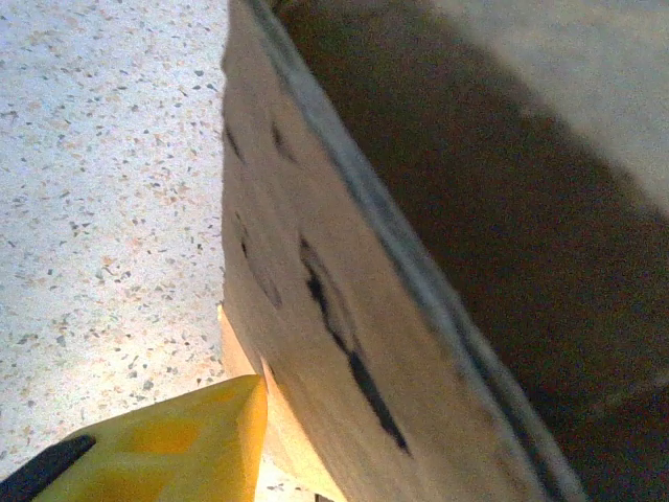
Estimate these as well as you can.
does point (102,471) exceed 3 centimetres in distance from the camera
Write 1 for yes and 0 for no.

1

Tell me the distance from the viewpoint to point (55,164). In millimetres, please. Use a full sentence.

From the viewpoint of this photo, point (55,164) is 169 millimetres away.

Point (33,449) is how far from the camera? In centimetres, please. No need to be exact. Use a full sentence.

From where the picture was taken, point (33,449) is about 14 centimetres away.

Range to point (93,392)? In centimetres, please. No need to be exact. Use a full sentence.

The z-distance from the camera to point (93,392) is 15 centimetres.

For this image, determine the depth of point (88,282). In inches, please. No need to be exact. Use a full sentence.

The estimated depth of point (88,282) from the camera is 6 inches.

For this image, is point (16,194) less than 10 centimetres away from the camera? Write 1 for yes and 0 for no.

0

